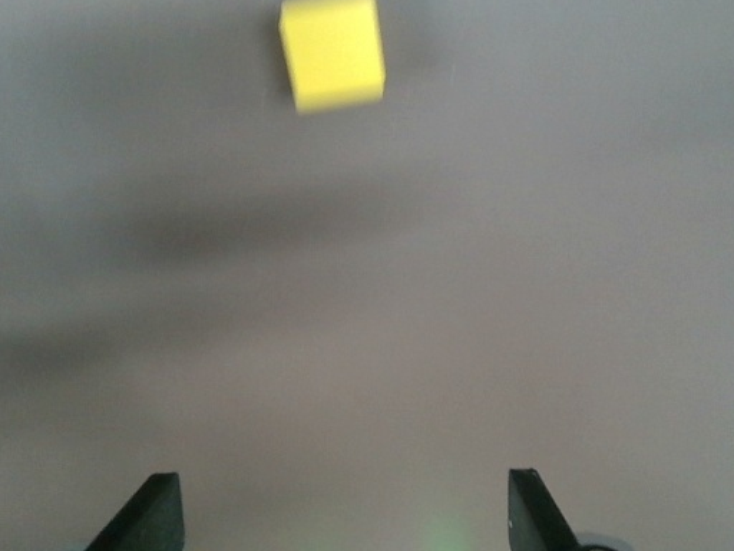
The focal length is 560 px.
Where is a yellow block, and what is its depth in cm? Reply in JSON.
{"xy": [331, 39], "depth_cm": 31.9}
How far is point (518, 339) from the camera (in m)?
0.465
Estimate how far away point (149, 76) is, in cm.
34.5
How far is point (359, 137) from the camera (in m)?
0.372
